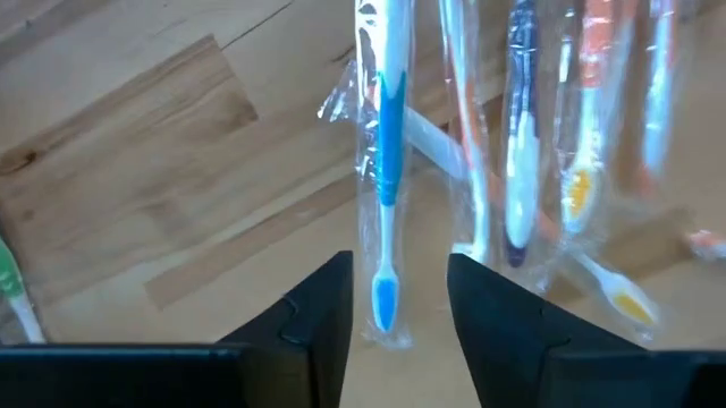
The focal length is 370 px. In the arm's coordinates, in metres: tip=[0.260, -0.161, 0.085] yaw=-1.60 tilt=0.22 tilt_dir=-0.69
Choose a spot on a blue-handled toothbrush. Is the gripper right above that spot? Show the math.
Blue-handled toothbrush: pixel (388, 170)
Going straight down, the gripper lands at: (365, 219)
Offset right in the picture: about 0.009 m
Offset up in the picture: about 0.025 m
Picture right, in the arm's axes = (cos(yaw), sin(yaw)) = (cos(-1.60), sin(-1.60)) = (-0.029, -1.000)
Picture up, in the arm's axes = (-sin(yaw), cos(yaw)) = (1.000, -0.029)
Move = offset right * picture right + offset up * picture up = 0.009 * (-0.029, -1.000) + 0.025 * (1.000, -0.029) = (0.025, -0.010) m
Target = tip + move = (0.260, -0.161) + (0.025, -0.010) = (0.285, -0.171) m
Length of the move = sqrt(0.025^2 + (-0.010)^2) = 0.027 m
Lined up (within 0.02 m)? 0.027 >= 0.02, so no
